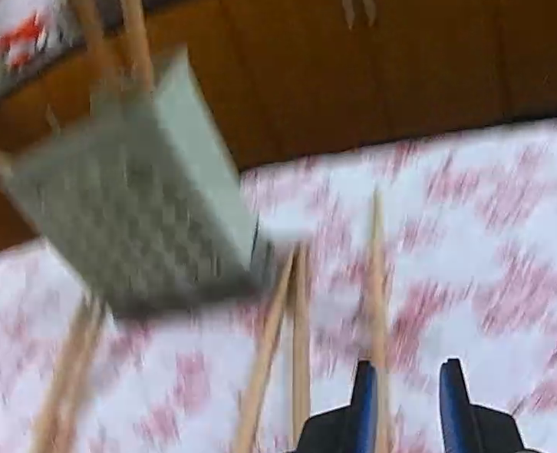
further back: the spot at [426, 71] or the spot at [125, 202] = spot at [426, 71]
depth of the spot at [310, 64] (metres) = 1.34
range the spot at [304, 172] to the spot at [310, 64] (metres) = 1.06
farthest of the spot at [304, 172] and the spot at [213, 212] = spot at [304, 172]
